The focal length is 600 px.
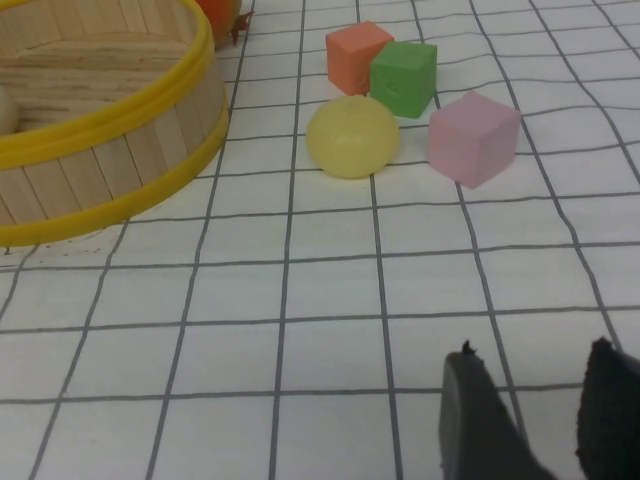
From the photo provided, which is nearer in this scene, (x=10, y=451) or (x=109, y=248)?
(x=10, y=451)

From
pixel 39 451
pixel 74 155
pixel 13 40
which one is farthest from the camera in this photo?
pixel 13 40

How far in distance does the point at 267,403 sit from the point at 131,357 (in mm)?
71

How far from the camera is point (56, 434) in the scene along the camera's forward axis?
24.9cm

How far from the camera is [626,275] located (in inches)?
11.17

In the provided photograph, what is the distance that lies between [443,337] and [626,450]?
0.539 feet

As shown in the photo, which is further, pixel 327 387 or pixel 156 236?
pixel 156 236

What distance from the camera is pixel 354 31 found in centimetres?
41.9

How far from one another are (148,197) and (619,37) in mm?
352

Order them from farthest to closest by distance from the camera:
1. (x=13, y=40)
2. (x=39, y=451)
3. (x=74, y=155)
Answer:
(x=13, y=40) → (x=74, y=155) → (x=39, y=451)

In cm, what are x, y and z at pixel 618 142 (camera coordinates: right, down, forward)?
(17.1, -5.6, 35.9)

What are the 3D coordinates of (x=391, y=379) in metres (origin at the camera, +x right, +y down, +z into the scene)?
(0.029, 0.058, 0.252)

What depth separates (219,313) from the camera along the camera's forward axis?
28.8 centimetres

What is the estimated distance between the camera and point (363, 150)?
1.119 ft

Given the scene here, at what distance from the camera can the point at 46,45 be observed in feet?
1.511

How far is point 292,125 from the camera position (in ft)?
1.320

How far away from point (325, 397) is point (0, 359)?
0.515 feet

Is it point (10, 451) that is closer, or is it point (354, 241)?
point (10, 451)

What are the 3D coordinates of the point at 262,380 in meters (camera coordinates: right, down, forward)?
(-0.025, 0.060, 0.258)

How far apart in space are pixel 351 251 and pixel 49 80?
0.864 feet

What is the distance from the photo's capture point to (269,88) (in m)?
0.440

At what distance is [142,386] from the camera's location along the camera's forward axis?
26.2 centimetres

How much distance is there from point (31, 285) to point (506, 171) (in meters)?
0.267
